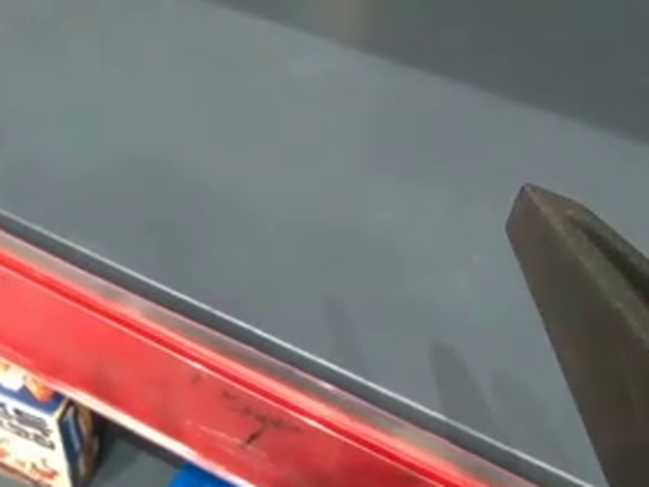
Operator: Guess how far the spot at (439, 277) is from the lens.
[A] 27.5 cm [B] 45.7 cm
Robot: A
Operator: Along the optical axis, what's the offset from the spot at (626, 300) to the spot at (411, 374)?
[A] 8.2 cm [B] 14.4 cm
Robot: B
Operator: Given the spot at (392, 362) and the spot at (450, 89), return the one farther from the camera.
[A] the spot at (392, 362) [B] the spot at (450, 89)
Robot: B
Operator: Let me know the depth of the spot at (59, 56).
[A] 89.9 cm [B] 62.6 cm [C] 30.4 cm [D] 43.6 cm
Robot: C
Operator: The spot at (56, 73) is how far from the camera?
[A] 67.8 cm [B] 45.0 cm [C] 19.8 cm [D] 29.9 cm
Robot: D
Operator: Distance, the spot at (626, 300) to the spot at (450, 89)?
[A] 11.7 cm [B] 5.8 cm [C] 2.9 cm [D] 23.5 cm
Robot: D
